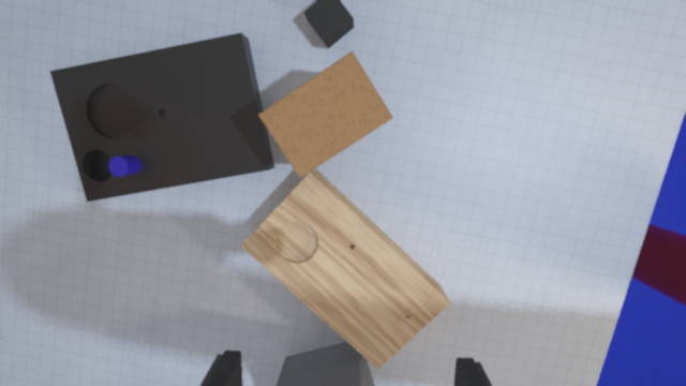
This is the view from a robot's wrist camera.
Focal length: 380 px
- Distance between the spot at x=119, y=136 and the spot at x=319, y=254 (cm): 21
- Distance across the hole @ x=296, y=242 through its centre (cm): 4
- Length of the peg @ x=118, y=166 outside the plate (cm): 2
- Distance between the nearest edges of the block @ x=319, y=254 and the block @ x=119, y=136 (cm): 3
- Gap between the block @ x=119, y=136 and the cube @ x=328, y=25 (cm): 6
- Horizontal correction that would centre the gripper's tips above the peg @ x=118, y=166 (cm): 21
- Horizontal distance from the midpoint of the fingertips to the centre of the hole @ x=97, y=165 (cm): 24
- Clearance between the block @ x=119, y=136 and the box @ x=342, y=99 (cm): 2
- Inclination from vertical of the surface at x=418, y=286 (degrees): 90
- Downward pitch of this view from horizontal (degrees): 80
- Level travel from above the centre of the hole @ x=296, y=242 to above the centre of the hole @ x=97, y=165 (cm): 19
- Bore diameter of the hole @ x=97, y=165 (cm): 3
